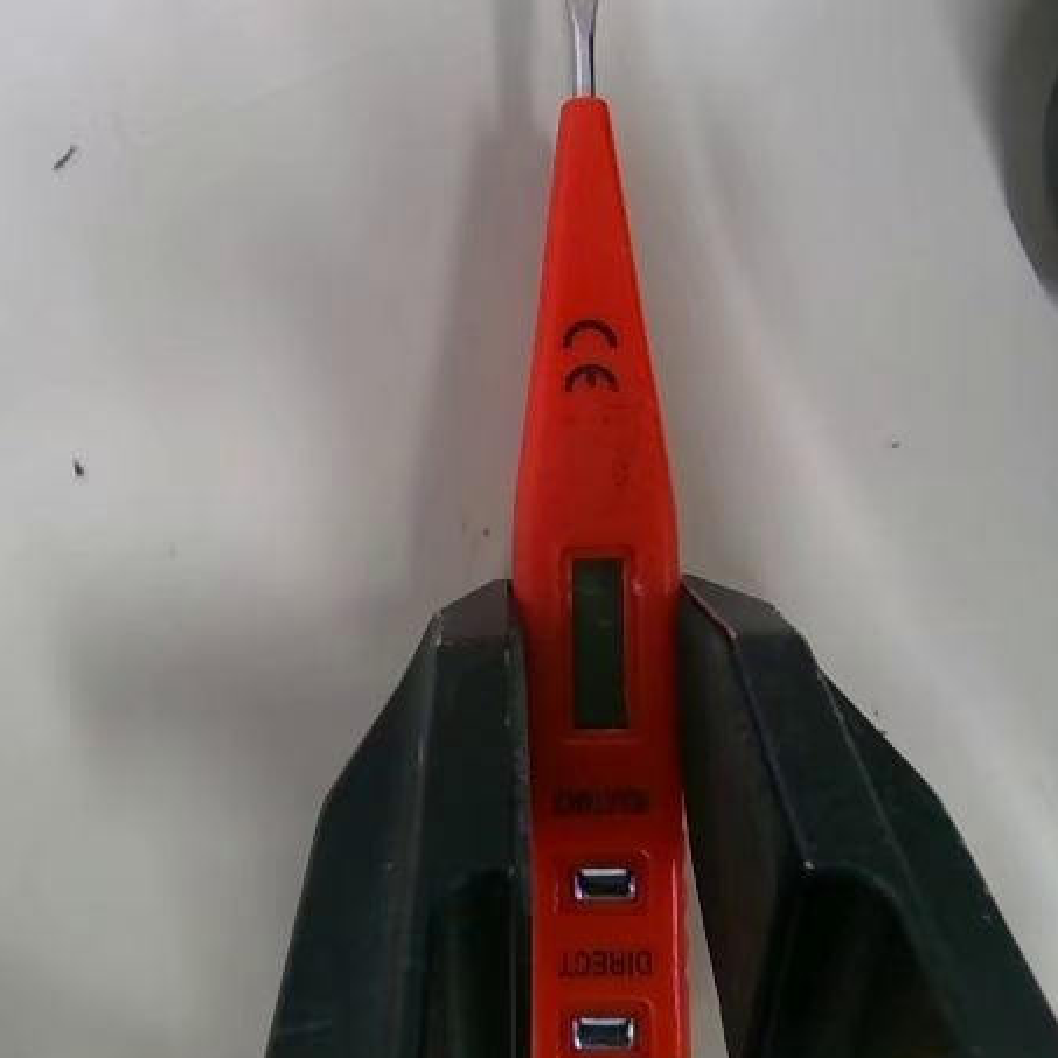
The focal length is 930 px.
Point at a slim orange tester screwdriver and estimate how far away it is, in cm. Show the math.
Position in the image: (596, 585)
Edge pixels: (513, 552), (675, 548)
Span in pixels = √((675 - 513)² + (552 - 548)²) = 162 px
True span ≈ 1.6 cm
Distance from the camera = focal length × true span / span in pixels = 930 × 1.6 / 162 = 9.2 cm
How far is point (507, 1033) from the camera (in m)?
0.064
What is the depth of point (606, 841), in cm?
8.8
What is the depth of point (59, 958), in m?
0.102
